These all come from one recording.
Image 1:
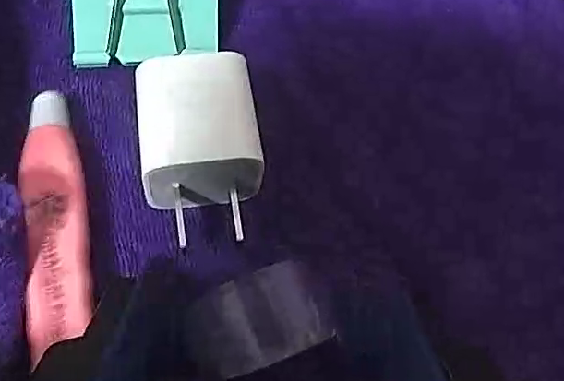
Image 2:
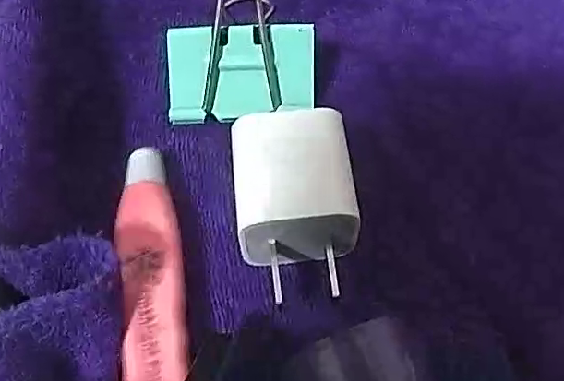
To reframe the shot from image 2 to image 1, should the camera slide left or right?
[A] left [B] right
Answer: B
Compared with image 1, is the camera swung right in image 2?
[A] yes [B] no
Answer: B
